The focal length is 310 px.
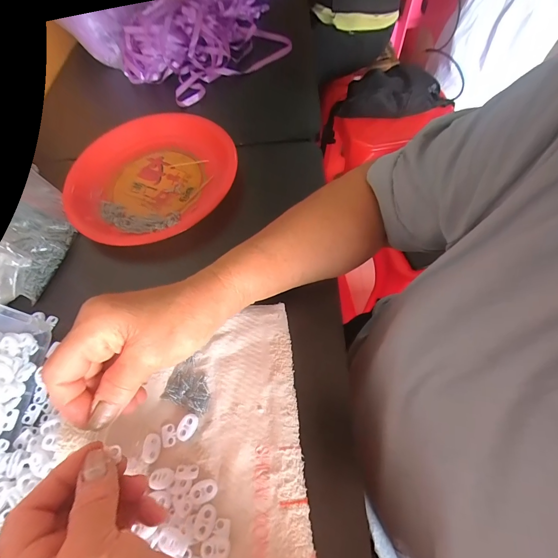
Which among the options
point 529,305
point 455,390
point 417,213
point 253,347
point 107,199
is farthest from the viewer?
point 107,199

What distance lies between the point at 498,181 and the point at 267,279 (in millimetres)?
175

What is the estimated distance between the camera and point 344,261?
0.309 meters

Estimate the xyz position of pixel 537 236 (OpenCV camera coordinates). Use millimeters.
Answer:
(148, -24, 177)

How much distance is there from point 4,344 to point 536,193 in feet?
1.508

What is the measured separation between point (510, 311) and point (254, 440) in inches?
8.42

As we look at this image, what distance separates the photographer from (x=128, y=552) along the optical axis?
15.4 cm

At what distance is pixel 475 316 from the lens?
198 millimetres

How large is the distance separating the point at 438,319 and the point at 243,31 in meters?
0.626

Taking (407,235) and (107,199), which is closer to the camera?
(407,235)

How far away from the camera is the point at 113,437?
265mm

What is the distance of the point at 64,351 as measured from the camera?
187 mm

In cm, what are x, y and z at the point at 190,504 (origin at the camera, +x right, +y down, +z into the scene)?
(-7.0, 17.7, 24.2)

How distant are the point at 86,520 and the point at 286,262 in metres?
0.207

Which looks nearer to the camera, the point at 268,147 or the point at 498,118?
the point at 498,118

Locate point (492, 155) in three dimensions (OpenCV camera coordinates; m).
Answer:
(0.142, -0.082, 0.205)

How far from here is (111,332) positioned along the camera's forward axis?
188 mm

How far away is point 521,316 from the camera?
174 mm

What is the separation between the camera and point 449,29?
3.890 feet

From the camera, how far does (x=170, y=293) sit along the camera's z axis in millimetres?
216

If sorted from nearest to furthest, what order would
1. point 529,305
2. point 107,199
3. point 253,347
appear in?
1. point 529,305
2. point 253,347
3. point 107,199

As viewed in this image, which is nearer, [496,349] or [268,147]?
[496,349]
